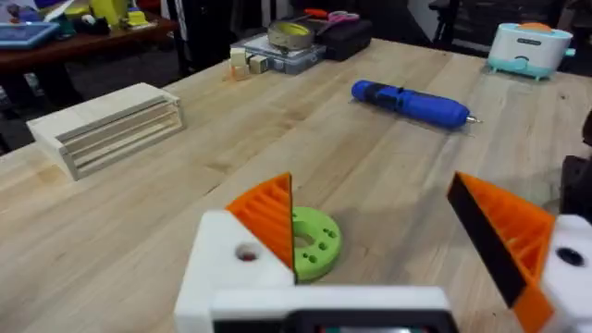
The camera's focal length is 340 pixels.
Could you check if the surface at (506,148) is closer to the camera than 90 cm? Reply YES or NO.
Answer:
YES.
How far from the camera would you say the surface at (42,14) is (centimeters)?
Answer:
145.1 cm.
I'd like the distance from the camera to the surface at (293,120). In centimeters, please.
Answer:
58.5 cm.
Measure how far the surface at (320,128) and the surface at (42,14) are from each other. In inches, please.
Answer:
61.3 in.
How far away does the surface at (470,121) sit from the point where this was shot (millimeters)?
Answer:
582 mm.
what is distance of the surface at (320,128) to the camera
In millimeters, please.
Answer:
565 mm.
